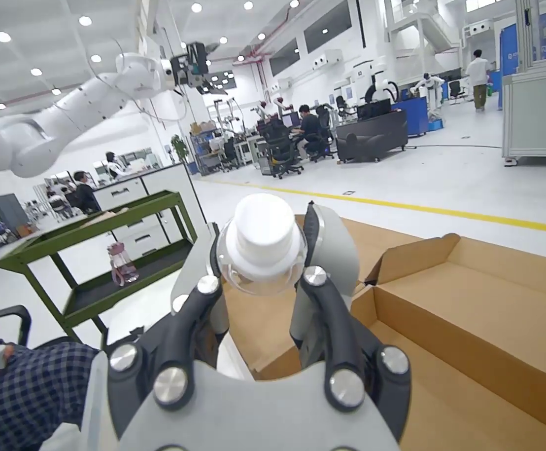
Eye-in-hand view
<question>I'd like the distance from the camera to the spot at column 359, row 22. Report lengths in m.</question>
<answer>Measured from the camera, the spot at column 359, row 22 is 5.10 m away.</answer>
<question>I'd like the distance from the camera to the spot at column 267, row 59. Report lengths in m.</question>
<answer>Measured from the camera, the spot at column 267, row 59 is 6.70 m away.</answer>
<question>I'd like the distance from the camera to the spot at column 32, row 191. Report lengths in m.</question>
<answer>Measured from the camera, the spot at column 32, row 191 is 4.63 m away.</answer>
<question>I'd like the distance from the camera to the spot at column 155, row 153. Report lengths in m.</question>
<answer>Measured from the camera, the spot at column 155, row 153 is 5.99 m away.</answer>
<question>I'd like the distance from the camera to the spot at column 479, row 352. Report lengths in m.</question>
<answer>Measured from the camera, the spot at column 479, row 352 is 0.25 m away.</answer>
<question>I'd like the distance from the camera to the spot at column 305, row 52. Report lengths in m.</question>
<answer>Measured from the camera, the spot at column 305, row 52 is 6.18 m away.</answer>
